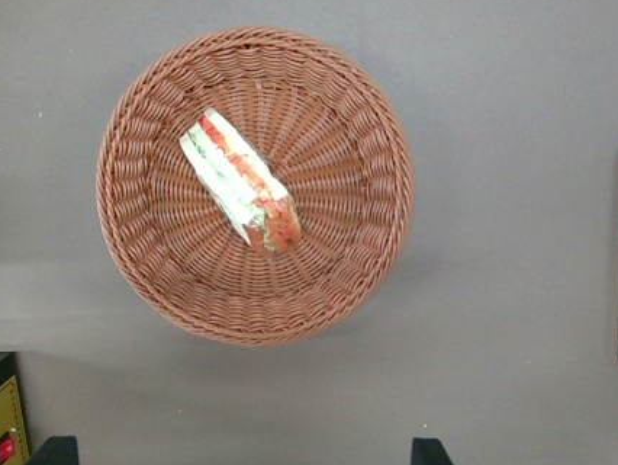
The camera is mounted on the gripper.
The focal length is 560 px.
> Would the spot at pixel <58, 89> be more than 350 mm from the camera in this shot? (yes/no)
Yes.
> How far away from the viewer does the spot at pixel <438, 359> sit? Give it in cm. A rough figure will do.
About 61 cm.
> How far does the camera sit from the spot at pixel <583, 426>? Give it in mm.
About 632 mm.
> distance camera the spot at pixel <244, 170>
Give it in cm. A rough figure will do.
About 48 cm.
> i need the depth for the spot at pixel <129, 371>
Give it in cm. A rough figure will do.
About 61 cm.
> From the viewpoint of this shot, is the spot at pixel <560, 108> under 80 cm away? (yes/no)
Yes.
